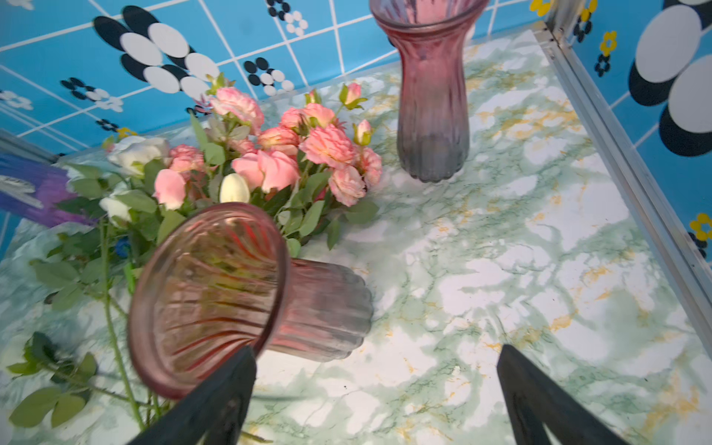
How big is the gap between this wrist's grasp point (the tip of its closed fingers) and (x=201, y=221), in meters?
0.136

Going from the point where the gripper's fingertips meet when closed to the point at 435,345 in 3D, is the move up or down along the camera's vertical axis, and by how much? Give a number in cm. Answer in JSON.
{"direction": "down", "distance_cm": 8.9}

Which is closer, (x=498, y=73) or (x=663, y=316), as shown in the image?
(x=663, y=316)

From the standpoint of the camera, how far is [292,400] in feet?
0.978

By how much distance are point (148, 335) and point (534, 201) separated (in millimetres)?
407

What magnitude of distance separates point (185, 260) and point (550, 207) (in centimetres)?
39.4

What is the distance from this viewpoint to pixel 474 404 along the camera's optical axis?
26.4 centimetres

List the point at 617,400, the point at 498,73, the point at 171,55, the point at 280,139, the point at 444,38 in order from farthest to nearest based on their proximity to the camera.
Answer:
the point at 171,55, the point at 498,73, the point at 280,139, the point at 617,400, the point at 444,38

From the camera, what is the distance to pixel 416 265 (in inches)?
13.07

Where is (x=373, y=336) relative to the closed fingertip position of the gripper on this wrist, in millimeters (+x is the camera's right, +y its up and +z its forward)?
(4, -87, 213)

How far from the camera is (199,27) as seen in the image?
0.439 metres

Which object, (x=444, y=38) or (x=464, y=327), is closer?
(x=444, y=38)

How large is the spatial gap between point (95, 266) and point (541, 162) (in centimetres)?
71.6

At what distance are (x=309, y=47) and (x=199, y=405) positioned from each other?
1.822 feet

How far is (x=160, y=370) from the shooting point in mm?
137

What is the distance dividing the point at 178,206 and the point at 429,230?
0.350 metres

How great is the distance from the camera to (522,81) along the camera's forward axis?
16.29 inches

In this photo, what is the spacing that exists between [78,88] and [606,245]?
0.938m

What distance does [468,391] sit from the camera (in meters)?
0.270

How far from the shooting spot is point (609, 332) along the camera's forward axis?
0.266 m

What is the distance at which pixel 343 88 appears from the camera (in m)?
0.349

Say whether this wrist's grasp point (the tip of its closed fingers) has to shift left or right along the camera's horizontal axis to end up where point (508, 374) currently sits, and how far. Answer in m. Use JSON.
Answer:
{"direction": "right", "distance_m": 0.046}

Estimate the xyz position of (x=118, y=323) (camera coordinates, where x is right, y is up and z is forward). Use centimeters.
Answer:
(-38.8, -15.2, 38.2)

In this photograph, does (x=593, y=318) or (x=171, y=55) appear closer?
(x=593, y=318)

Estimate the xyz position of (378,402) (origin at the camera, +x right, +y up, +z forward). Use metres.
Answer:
(0.010, -0.195, 0.281)

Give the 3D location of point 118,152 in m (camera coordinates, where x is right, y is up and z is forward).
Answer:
(-0.389, 0.095, 0.384)

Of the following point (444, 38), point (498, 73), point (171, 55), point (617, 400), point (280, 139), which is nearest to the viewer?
point (444, 38)
